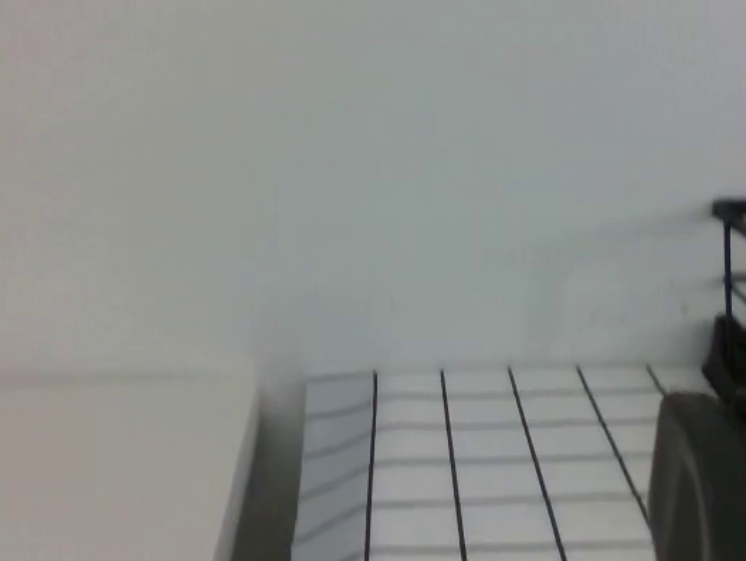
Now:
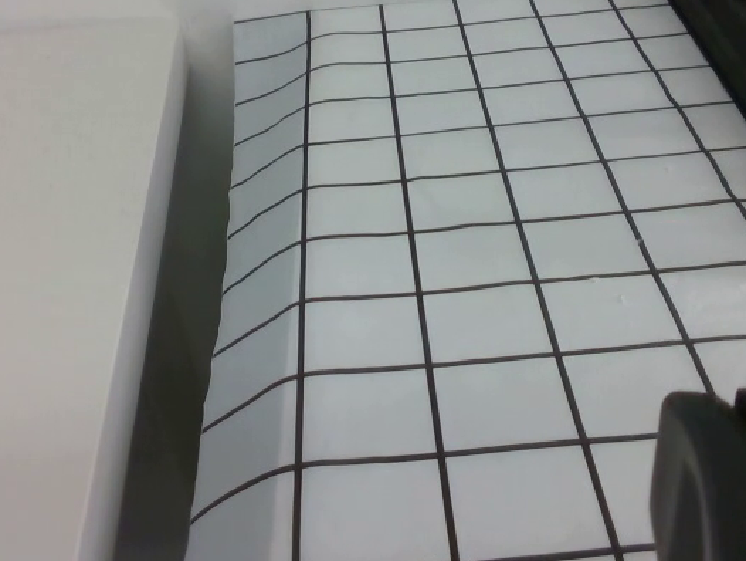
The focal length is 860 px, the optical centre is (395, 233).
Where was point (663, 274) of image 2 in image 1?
out of view
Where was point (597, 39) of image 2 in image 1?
[644, 415]
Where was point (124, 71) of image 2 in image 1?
[205, 419]
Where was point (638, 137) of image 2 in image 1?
hidden
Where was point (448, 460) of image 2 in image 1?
out of view
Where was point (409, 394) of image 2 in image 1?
out of view
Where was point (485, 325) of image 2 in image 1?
out of view
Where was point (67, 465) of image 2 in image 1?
out of view
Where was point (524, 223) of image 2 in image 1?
out of view
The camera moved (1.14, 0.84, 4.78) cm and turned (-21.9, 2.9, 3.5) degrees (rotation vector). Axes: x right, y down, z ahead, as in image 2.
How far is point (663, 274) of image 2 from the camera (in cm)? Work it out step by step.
Same point in image 1: out of view, so can't triangulate
Depth ≈ 37.6 cm
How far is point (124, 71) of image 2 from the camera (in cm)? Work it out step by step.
Same point in image 1: (205, 419)
Lens distortion: small
With the camera's turn undone = (205, 419) rotated by (21.9, -2.9, -3.5) degrees = (162, 99)
Shift in x = 162 − 124 = 38 px
Pixels from centre = 162 − 395 = -233 px
Depth = (focal length × move right − pixels from centre × move ahead) ÷ shift = (860 × 1.14 − (-233) × 4.78) ÷ 38 = (980.4 − (-1113.74)) ÷ 38 = 2094.14 ÷ 38 = 55.1 cm
